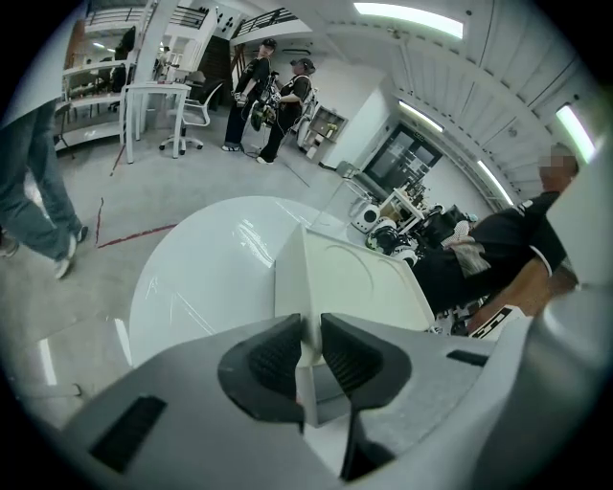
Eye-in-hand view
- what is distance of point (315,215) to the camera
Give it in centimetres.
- 35.8 centimetres
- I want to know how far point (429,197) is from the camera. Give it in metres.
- 3.884 metres
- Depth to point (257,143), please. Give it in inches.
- 92.8 inches
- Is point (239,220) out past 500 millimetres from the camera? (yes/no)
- no
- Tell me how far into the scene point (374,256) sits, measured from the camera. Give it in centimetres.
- 22.8 centimetres
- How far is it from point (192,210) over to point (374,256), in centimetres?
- 125.1 centimetres
